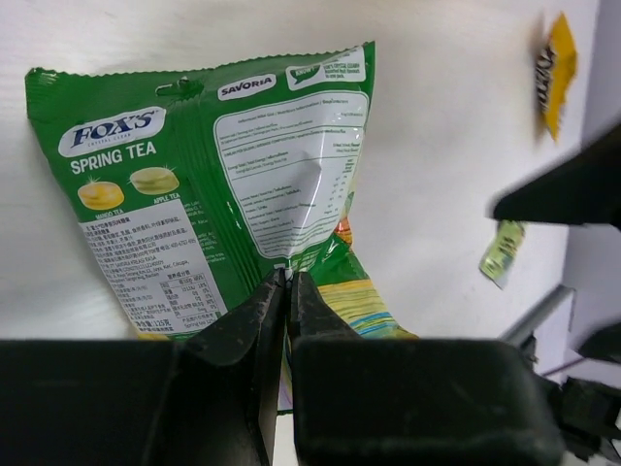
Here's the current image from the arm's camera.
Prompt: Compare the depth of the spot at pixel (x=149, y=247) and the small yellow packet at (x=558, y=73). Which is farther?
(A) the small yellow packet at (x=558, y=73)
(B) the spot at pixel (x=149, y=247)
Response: A

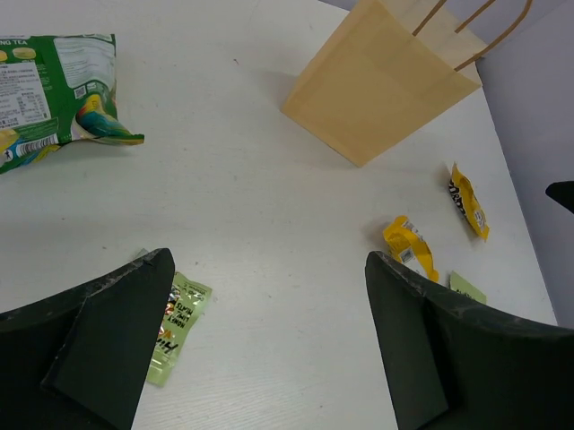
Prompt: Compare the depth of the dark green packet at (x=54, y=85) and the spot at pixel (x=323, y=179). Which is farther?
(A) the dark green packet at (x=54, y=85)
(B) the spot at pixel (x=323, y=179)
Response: B

